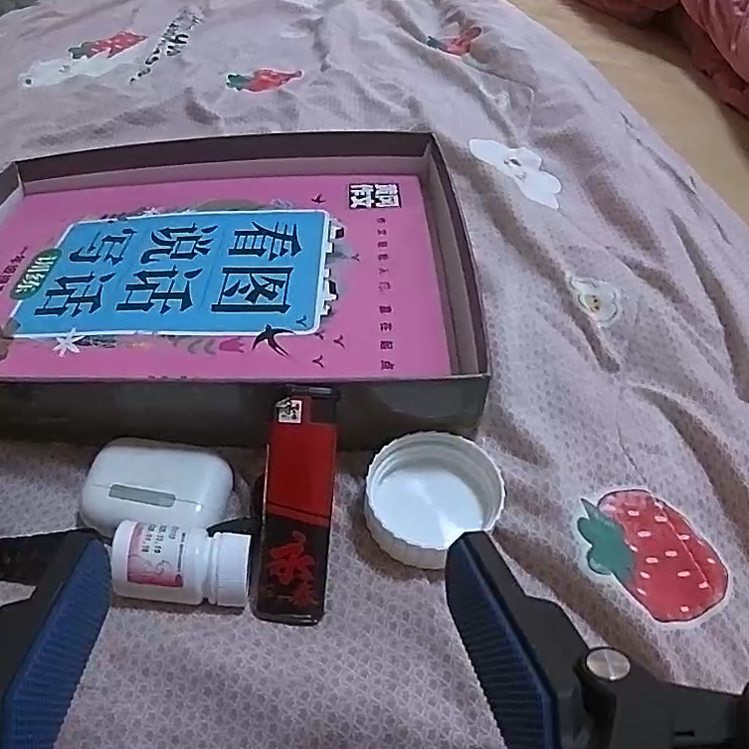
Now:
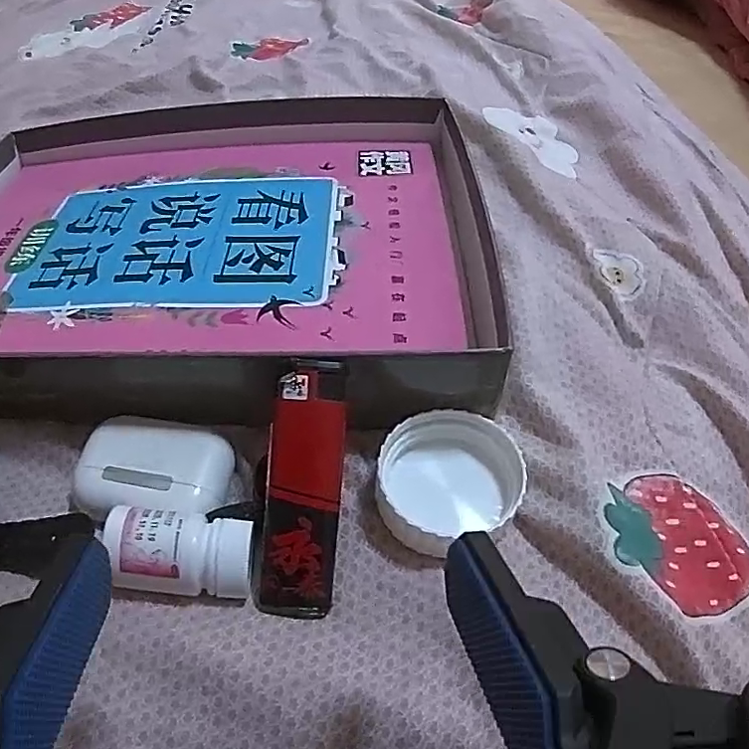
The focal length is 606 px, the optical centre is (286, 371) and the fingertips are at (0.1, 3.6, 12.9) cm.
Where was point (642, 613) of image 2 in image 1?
[614, 619]
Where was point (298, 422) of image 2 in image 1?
[293, 444]
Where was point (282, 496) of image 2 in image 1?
[278, 512]
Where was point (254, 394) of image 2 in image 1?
[251, 417]
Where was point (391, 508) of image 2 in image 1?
[379, 523]
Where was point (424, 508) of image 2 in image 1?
[409, 523]
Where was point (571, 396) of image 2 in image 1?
[548, 419]
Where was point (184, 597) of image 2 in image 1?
[187, 605]
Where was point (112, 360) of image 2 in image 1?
[116, 385]
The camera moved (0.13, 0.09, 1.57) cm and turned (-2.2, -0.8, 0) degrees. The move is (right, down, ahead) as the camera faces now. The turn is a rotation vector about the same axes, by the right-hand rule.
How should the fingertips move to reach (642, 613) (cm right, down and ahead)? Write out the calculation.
In image 1: (614, 619)
Lens distortion: too large to triangulate
Estimated depth ≈ 15.2 cm
Right of the camera ≈ 10.9 cm
Down from the camera ≈ 7.4 cm
Offset = (right, down, depth) − fingertips = (10.9, 7.4, 15.2) − (0.1, 3.6, 12.9) = (10.8, 3.8, 2.3) cm
Between the fingers? no
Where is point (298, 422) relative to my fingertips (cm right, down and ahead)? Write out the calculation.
In image 1: (293, 444)
Lens distortion: small
Without the rotation = (293, 444) rotated by (2.2, 0.8, 0) degrees = (301, 421)
Parallax in x = 301 − 298 = 3 px, too small to triangulate
Estimated depth ≈ 18.0 cm
Right of the camera = (x − centre x) × depth / focal length = (298 − 286) × 18.0 / 606 = 0.4 cm
Down from the camera = (y − centre y) × depth / focal length = (422 − 371) × 18.0 / 606 = 1.5 cm
Offset = (right, down, depth) − fingertips = (0.4, 1.5, 18.0) − (0.1, 3.6, 12.9) = (0.3, -2.1, 5.1) cm
Between the fingers? no
